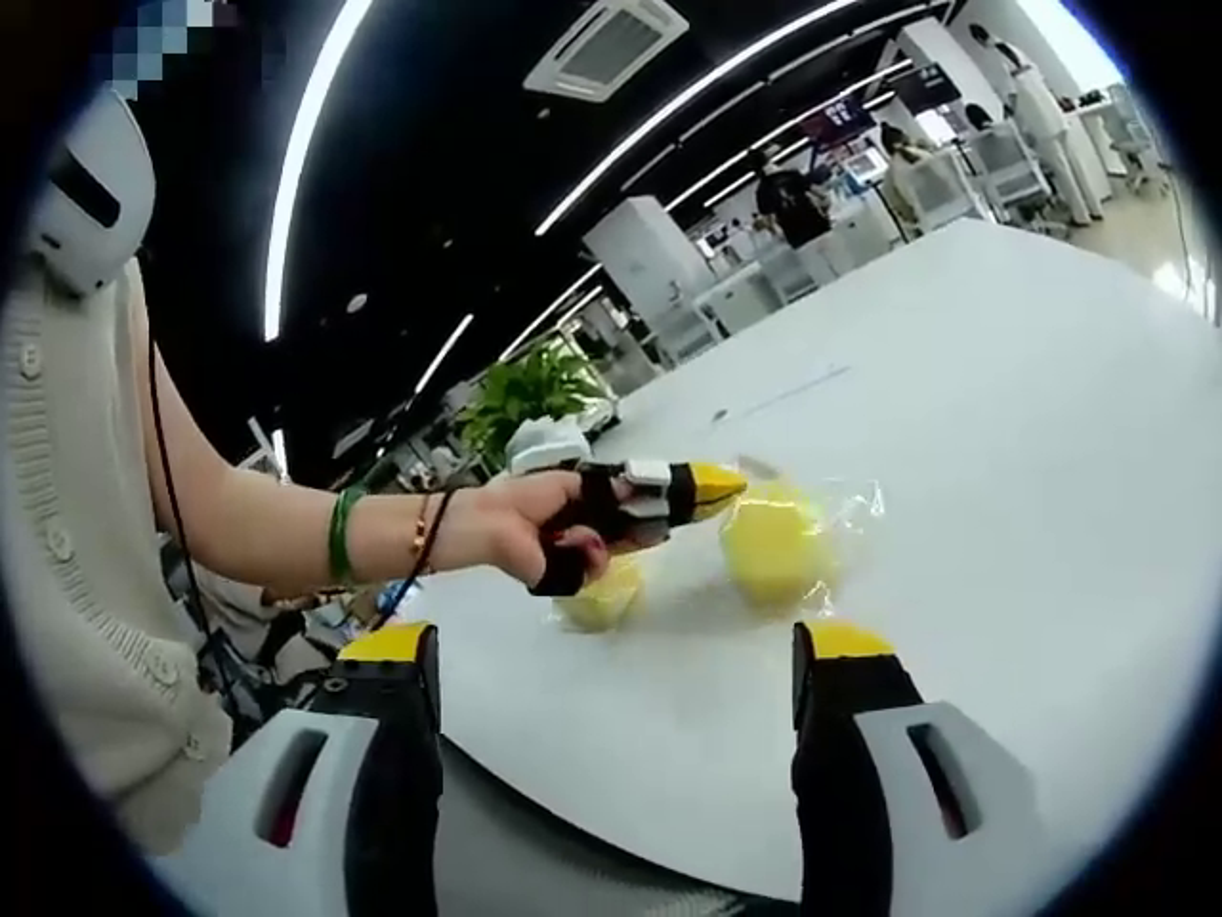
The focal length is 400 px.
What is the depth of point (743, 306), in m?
3.095
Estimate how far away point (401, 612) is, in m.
0.980
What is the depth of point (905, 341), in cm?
42.1
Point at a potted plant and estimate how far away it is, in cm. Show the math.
Position in the image: (548, 383)
Edges: (464, 438), (581, 359)
Size in the image = sqrt((581 - 464)**2 + (438 - 359)**2) = 141 px
Actual size ~ 35.9 cm
Depth = focal length * actual size / size in the image = 400 * 35.9 / 141 = 101.8 cm
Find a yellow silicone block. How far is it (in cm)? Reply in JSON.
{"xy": [774, 535], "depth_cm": 26.9}
